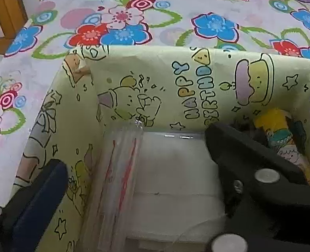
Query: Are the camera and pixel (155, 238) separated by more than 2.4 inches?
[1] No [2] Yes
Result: 2
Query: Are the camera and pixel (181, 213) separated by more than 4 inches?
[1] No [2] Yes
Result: 2
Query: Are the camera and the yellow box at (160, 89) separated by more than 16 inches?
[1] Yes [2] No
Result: 2
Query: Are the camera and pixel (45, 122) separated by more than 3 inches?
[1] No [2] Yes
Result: 2
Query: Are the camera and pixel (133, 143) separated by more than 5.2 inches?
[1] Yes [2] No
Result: 1
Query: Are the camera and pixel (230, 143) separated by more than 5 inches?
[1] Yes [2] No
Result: 2
